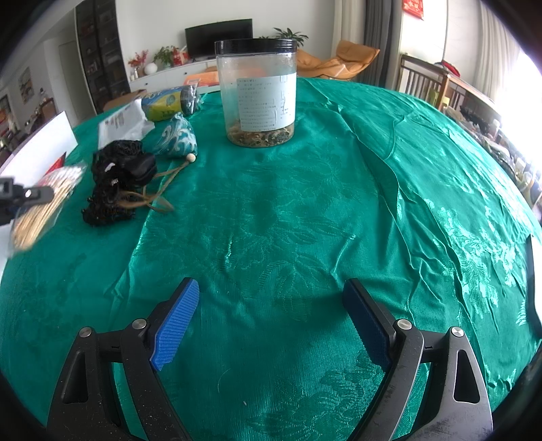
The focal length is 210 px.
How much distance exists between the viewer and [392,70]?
59.82 inches

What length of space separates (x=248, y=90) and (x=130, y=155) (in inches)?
4.86

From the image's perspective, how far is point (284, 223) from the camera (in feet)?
0.483

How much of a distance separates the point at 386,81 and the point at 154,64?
2.942 metres

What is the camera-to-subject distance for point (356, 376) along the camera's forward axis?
0.266 ft

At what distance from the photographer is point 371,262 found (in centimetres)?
12.5

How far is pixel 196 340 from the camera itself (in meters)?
0.097

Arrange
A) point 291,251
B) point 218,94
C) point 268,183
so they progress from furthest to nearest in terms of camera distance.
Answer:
point 218,94, point 268,183, point 291,251

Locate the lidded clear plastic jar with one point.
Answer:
(257, 92)

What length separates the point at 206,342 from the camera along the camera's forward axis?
0.097 metres

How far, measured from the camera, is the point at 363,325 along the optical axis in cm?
7.9

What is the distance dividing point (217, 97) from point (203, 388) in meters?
0.428

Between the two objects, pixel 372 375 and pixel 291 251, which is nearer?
pixel 372 375

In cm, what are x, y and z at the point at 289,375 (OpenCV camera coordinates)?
(1.0, 7.5, 8.5)

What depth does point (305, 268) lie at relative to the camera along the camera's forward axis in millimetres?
125

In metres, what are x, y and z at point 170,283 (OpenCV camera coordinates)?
(-0.062, 0.037, 0.119)

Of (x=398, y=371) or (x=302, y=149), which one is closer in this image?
(x=398, y=371)

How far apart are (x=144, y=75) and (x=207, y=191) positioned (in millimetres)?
3159
